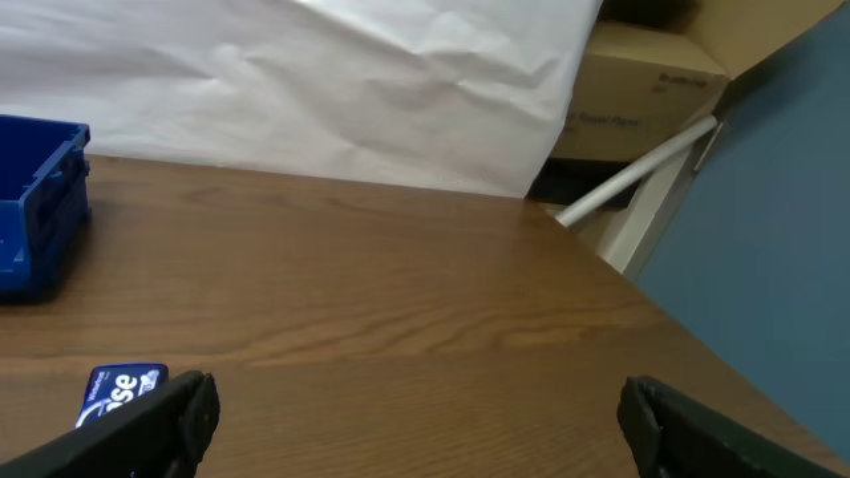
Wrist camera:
Should the gripper move right or left so that it ends up closer to the blue box at (45, 213)? Left
In the camera image, which side of the gripper is the blue packet on: left or right? Left
To land on the blue box at (45, 213), should the blue packet move up or down on screen? Up
After the gripper moves 0.2 meters in its pointing direction, are the fingertips short of the point level with the blue packet? No
